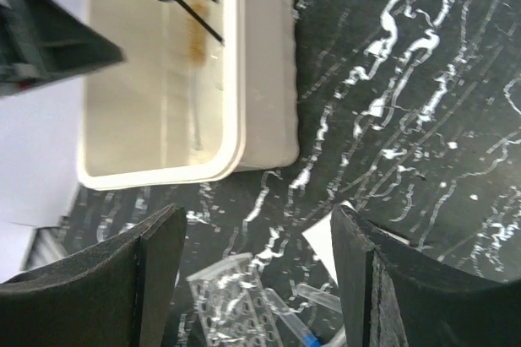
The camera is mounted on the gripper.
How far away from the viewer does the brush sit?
It's roughly 0.497 metres from the lens.
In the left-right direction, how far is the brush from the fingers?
Best guess: 0.095 metres to the left.
